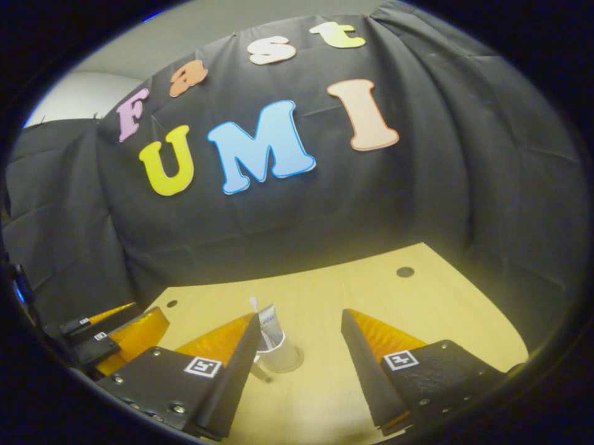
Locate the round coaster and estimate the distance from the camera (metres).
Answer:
[294, 360], 0.309 metres

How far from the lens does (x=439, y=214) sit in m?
0.61

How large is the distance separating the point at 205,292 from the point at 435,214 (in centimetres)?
95.4

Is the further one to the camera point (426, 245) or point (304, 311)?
point (426, 245)

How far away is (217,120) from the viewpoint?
0.62 m

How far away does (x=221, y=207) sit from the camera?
71.1 centimetres

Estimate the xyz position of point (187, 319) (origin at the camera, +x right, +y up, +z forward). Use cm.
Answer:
(-36.4, -36.3, 50.8)

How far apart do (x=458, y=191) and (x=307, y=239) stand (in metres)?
0.63

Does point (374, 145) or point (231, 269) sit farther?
point (231, 269)

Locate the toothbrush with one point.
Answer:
(255,305)

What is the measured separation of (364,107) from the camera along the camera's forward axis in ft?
1.81

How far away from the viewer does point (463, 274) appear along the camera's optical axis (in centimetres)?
63.4

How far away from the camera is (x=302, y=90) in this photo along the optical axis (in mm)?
558

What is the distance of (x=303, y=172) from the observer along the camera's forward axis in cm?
64.3

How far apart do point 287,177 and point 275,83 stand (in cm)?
42.8

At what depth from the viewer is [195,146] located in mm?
652

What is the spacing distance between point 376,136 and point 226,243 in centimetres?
72.0

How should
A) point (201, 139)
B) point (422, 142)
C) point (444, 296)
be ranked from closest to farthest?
point (444, 296) → point (422, 142) → point (201, 139)

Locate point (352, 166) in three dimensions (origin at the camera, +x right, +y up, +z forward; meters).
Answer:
(0.186, 0.212, 0.619)
